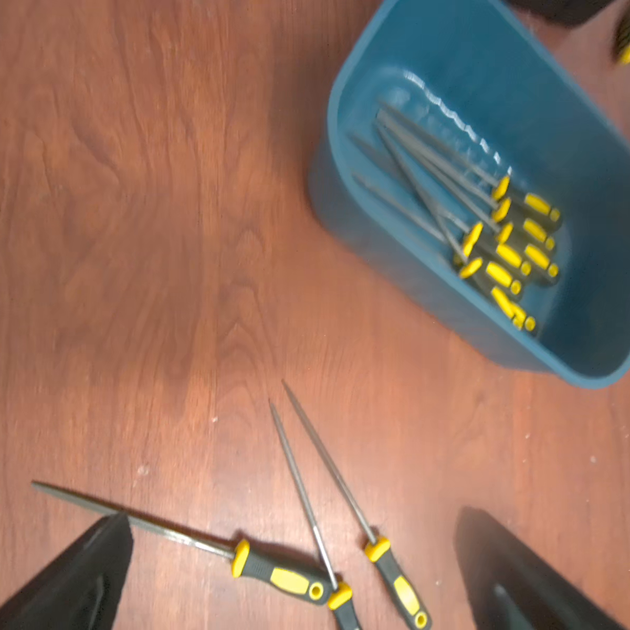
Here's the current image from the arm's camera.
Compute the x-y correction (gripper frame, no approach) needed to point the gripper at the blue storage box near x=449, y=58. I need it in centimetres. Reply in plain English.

Move the gripper 10.6 cm right and 13.0 cm up.

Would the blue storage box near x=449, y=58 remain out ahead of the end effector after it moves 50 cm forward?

no

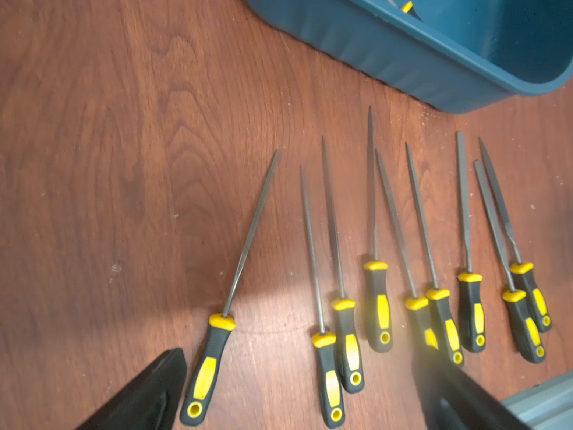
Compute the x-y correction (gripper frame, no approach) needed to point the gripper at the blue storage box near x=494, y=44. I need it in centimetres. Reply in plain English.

Move the gripper 17.2 cm right and 11.4 cm up.

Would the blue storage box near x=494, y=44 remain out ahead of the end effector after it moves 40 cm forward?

no

